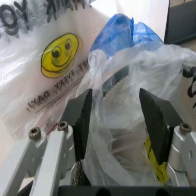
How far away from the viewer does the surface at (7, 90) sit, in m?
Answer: Roughly 0.287 m.
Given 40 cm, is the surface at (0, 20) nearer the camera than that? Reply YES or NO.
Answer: YES.
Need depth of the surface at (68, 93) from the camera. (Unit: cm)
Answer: Roughly 38.2 cm.
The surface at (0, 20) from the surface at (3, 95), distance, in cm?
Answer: Roughly 11.0 cm.
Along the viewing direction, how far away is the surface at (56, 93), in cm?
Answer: Roughly 35.5 cm.
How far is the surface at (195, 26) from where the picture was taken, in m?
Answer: Roughly 0.930 m.
